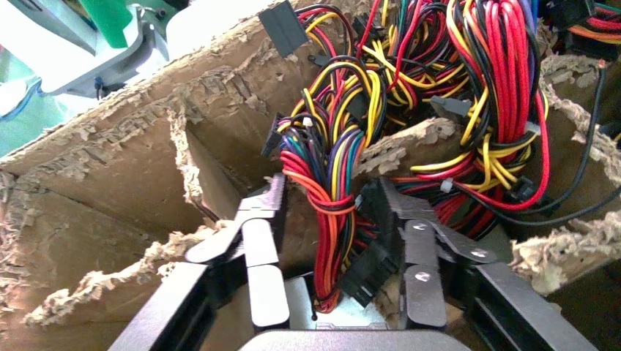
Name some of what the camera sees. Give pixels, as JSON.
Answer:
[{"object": "power supply", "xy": [329, 311]}]

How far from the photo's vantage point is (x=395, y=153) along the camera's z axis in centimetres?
14.2

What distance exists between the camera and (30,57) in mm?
1473

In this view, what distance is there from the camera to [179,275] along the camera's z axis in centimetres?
8.3

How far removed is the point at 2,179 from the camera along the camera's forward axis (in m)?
0.203

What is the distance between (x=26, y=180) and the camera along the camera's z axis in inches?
8.47

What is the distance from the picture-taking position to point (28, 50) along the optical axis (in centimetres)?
145.4

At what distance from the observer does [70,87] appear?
1654 mm
